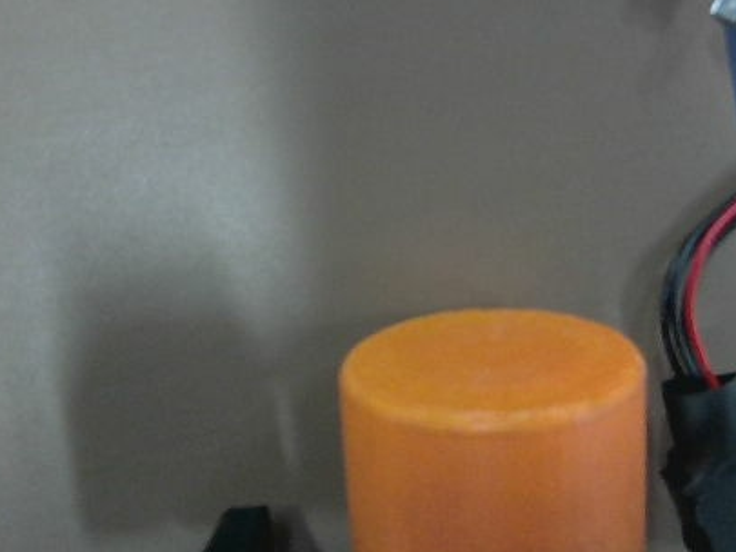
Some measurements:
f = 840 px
**Question:** In this picture, how far from the camera is the upright orange cylinder near column 495, row 482? Answer in a sentence.
**Answer:** The upright orange cylinder near column 495, row 482 sits 11.4 centimetres from the camera.

**Question:** What's the length of the vector from the upright orange cylinder near column 495, row 482 to the spot at column 522, row 333? Answer in a sentence.
**Answer:** Between the upright orange cylinder near column 495, row 482 and the spot at column 522, row 333, the distance is 3.1 centimetres.

**Question:** For this image, determine the depth of the spot at column 524, row 117. Answer in a sentence.
**Answer:** In camera coordinates, the spot at column 524, row 117 has a depth of 14.2 centimetres.

**Question:** Need to know the nearer one: the spot at column 558, row 542 or the spot at column 676, row 447. Answer in a sentence.
**Answer:** Between the spot at column 558, row 542 and the spot at column 676, row 447, the lens is nearest to the spot at column 558, row 542.

**Question:** Report the depth value at the spot at column 224, row 100. Answer in a sentence.
**Answer:** The z-distance from the camera to the spot at column 224, row 100 is 13.7 centimetres.

**Question:** Camera distance of the spot at column 437, row 117? Answer in a sentence.
**Answer:** In camera coordinates, the spot at column 437, row 117 has a depth of 14.0 centimetres.

